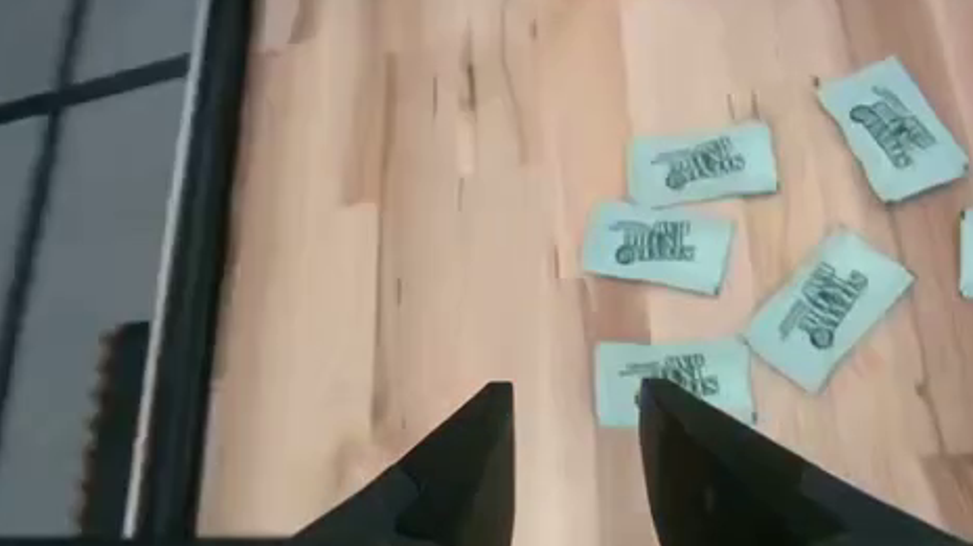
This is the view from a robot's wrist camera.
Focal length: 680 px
To centre the green-and-white packet located at column 904, row 147 in the photo, should the green-and-white packet located at column 904, row 147 be slid right or left, as seen from the camera?
(a) right
(b) left
Answer: b
If the green-and-white packet located at column 904, row 147 were dragged vertically to the bottom of the photo, would the bottom-right quarter contain it?
(a) no
(b) yes
Answer: b
